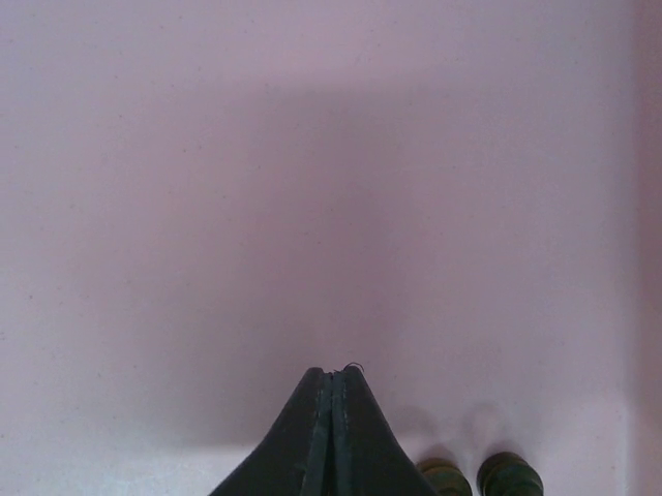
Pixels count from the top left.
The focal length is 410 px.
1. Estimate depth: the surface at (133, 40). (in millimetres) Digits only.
104
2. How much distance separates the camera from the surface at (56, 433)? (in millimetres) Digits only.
102
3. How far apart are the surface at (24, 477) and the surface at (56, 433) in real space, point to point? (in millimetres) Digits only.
13
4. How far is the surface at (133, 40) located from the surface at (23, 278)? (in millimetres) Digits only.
67
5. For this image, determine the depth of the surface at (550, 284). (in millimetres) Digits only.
113
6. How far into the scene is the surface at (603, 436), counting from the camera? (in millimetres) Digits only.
114
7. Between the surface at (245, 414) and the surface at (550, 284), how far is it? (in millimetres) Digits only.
91
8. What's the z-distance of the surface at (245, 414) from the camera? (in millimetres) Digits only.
106
